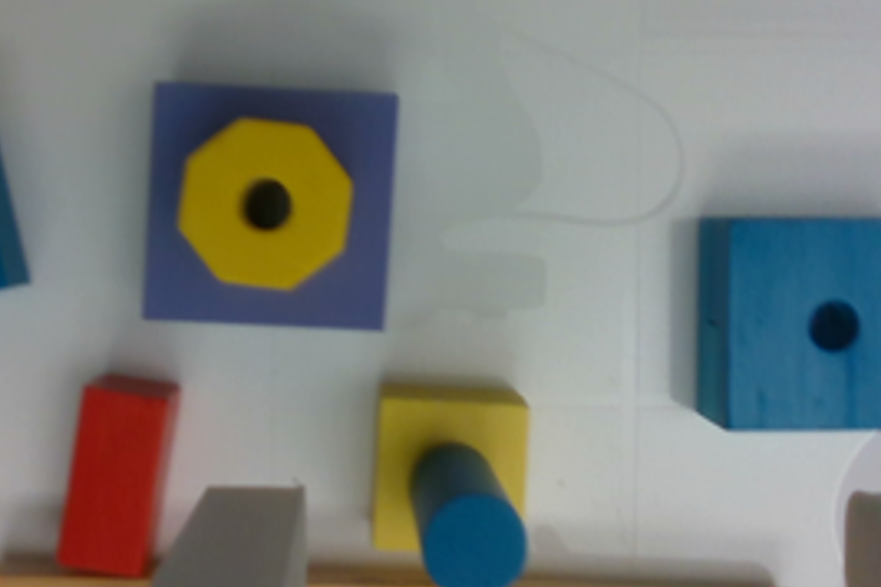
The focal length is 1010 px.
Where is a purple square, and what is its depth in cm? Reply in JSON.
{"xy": [354, 123], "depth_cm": 33.0}
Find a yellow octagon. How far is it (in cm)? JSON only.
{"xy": [262, 163], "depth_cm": 30.2}
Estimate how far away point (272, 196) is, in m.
0.322
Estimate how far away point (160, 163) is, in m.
0.332
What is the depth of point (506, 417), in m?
0.334
